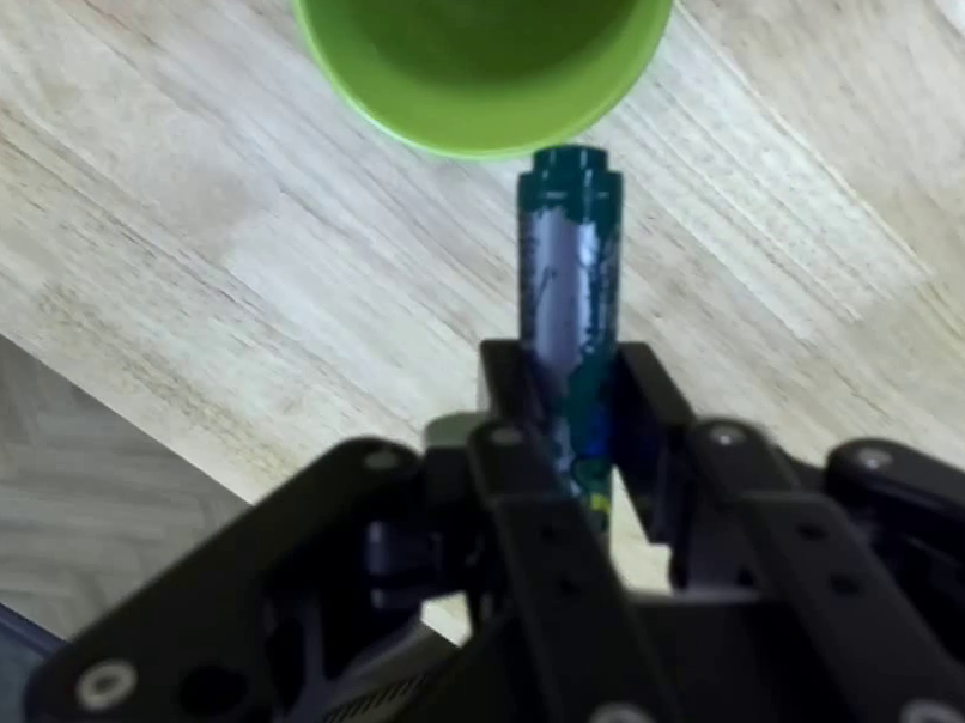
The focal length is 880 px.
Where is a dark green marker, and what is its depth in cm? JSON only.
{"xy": [570, 186], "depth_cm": 15.8}
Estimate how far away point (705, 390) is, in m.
0.366
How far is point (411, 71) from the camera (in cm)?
23.5
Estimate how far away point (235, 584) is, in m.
0.095
